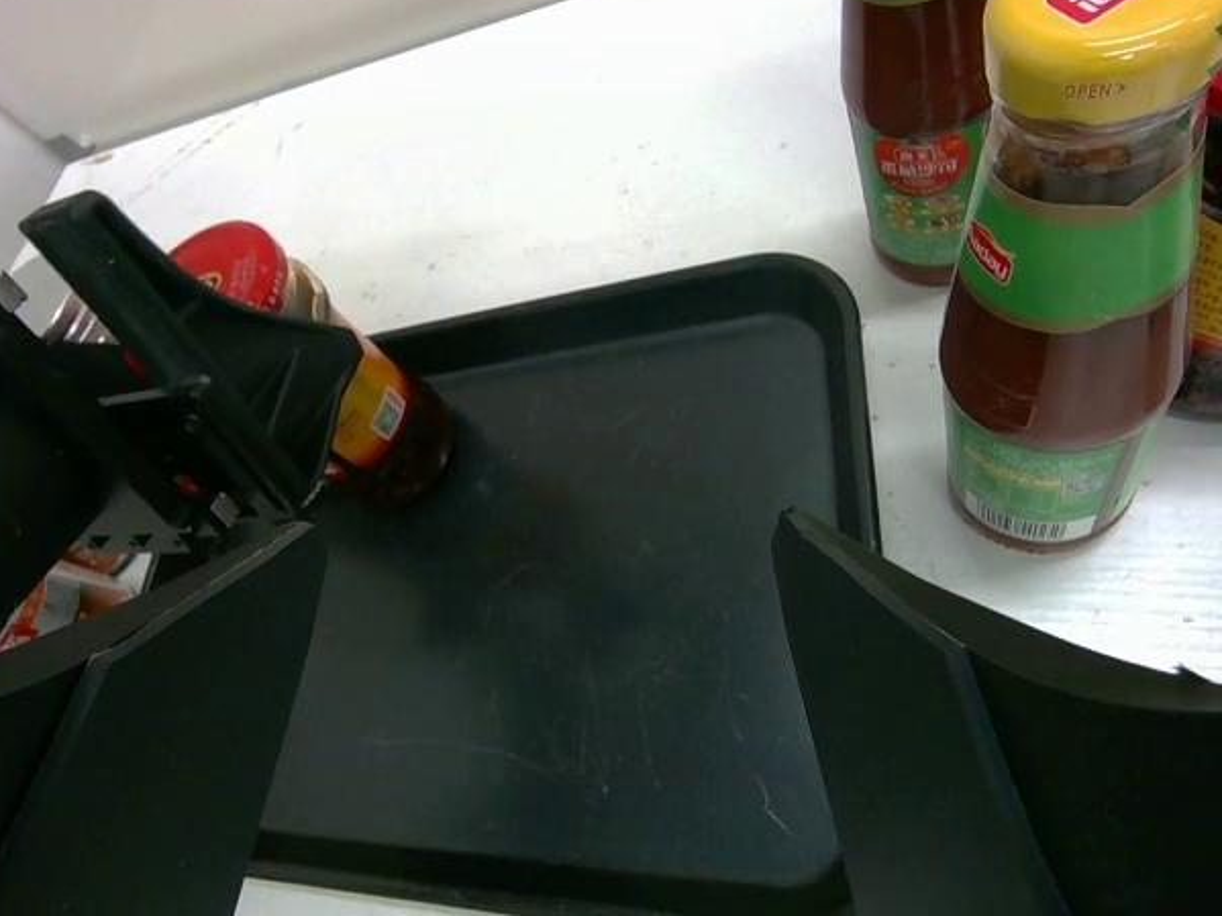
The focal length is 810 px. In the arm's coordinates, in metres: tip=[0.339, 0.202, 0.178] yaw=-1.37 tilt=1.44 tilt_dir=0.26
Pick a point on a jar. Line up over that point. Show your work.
Jar: at (355, 417)
Spot straight below the gripper: (759, 710)
Gap right in the picture ≈ -0.126 m
Gap up in the picture ≈ 0.110 m
Picture right, in the arm's axes = (cos(yaw), sin(yaw)) = (cos(-1.37), sin(-1.37)) = (0.199, -0.980)
Picture up, in the arm's axes = (-sin(yaw), cos(yaw)) = (0.980, 0.199)
Move = gap right · picture right + gap up · picture up = -0.126 · (0.199, -0.980) + 0.110 · (0.980, 0.199) = (0.083, 0.145) m
Goal = tip + move = (0.339, 0.202) + (0.083, 0.145) = (0.422, 0.347) m
Length of the move = √(0.083² + 0.145²) = 0.167 m
Already lined up (within 0.02 m)? 0.167 ≥ 0.02, so no
